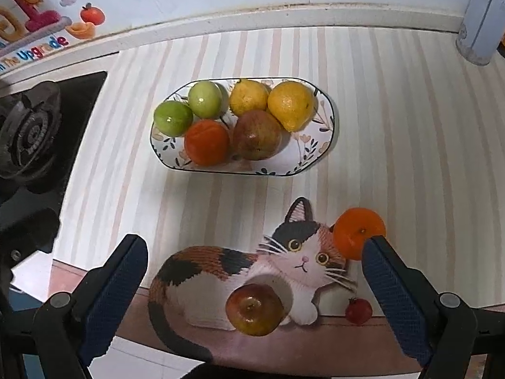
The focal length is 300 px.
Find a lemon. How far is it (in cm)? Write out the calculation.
Location: (291, 102)
Edges: (275, 87), (308, 120)
Apparent size = √((308 − 275)² + (120 − 87)²) = 47 px
True size ≈ 6.2 cm
Distance from the camera = focal length × true size ÷ apparent size = 300 × 6.2 ÷ 47 = 39.6 cm
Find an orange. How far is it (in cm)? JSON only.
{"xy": [355, 226], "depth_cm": 31.4}
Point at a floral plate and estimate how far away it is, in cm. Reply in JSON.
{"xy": [307, 145], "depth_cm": 40.6}
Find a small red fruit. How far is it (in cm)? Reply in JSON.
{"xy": [358, 313], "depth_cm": 29.2}
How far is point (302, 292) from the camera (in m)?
0.337
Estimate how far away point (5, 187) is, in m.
0.527
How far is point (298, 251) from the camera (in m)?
0.360
